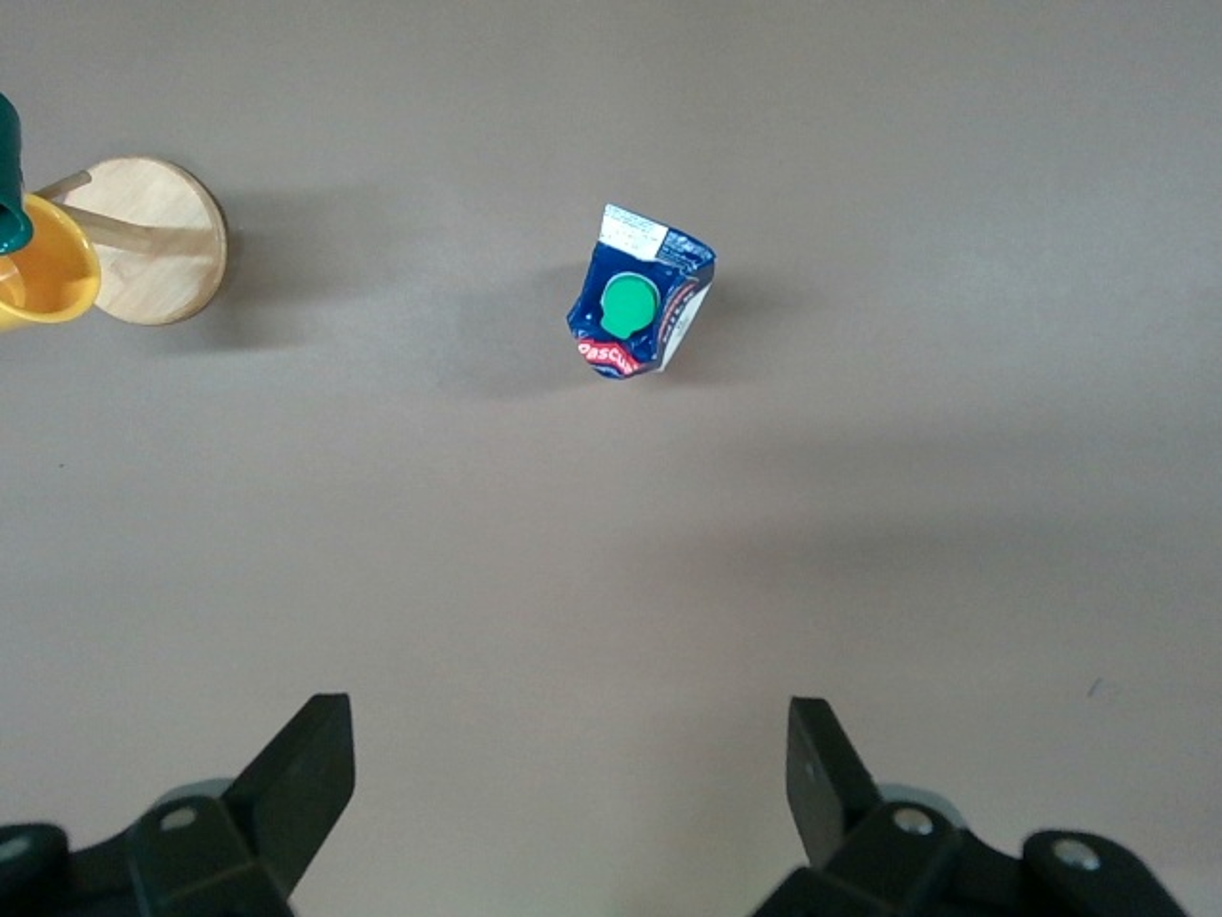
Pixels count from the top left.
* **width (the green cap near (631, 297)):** 0.032 meters.
